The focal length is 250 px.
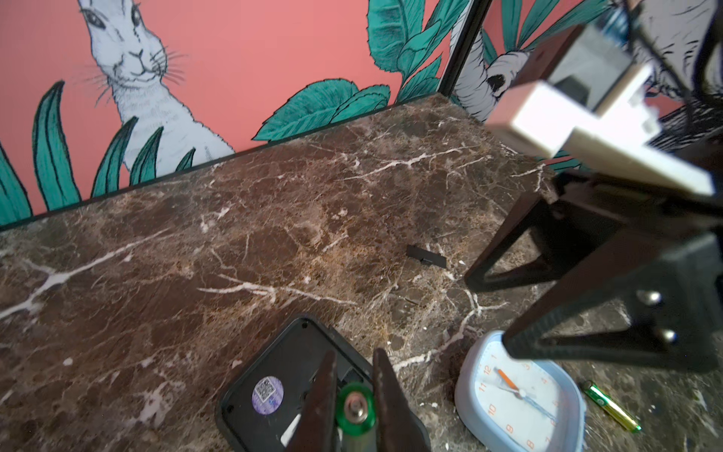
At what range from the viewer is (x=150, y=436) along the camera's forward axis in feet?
0.65

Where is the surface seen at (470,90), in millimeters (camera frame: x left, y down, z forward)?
(-310, -322, 680)

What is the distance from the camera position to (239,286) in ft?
0.92

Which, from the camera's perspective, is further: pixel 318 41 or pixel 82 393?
pixel 318 41

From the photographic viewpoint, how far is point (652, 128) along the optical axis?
0.12m

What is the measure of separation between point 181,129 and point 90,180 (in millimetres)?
123

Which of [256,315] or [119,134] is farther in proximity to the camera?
[119,134]

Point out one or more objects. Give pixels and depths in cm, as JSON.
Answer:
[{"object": "green battery", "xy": [356, 409], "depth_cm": 7.7}]

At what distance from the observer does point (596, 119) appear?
0.11m

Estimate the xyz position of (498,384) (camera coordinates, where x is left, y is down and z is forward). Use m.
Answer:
(-0.133, 0.143, 0.235)

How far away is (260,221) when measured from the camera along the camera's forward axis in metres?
0.33

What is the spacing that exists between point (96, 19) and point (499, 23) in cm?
70.9

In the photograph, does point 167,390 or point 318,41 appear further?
point 318,41

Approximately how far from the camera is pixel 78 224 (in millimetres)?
289

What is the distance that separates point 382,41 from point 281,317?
49.6cm

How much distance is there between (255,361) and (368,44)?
20.01 inches

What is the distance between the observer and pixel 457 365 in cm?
26.9

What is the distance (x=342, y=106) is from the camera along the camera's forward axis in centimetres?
52.8
